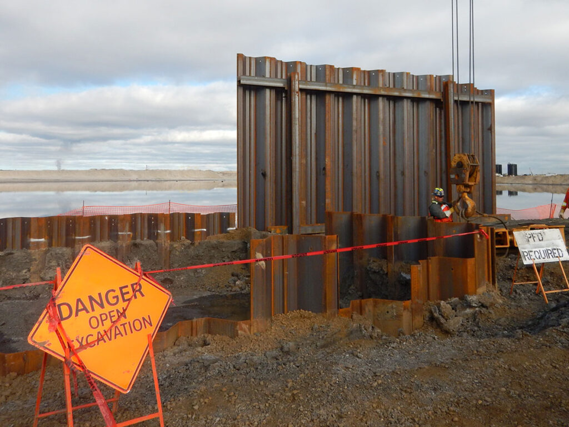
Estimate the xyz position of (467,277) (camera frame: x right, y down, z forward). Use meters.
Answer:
(2.85, 0.99, 7.36)

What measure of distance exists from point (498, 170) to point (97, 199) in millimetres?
51280

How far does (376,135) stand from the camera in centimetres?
1220

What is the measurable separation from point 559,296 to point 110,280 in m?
7.11

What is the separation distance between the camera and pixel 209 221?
1173 cm

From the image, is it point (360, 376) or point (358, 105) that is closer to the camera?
point (360, 376)

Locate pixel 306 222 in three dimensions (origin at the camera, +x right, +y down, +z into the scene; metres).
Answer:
(0.54, 0.21, 11.62)

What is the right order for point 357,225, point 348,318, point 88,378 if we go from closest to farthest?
point 88,378 < point 348,318 < point 357,225

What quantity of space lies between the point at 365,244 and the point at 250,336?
357 centimetres

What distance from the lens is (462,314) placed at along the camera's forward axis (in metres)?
7.05

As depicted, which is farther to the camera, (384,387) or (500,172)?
(500,172)

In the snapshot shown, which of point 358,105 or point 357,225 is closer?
point 357,225

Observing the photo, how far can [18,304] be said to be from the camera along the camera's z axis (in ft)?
30.6

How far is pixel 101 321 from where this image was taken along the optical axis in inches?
152

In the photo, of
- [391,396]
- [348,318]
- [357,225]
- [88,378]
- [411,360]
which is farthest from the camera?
[357,225]

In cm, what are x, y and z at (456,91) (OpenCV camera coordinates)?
(466, -330, 1283)

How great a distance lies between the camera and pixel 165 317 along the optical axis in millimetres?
8852

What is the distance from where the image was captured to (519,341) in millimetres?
5750

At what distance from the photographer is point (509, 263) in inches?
364

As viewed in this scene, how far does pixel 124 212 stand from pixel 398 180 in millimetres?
11246

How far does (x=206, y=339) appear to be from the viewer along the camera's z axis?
6.63 meters

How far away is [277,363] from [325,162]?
6.91 m

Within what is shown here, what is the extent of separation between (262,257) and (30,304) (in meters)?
5.47
